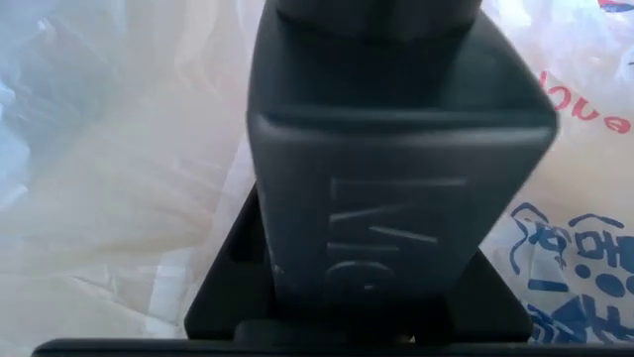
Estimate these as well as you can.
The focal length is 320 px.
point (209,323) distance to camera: 65 mm
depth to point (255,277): 73 mm
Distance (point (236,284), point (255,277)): 4 mm
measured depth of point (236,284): 72 mm
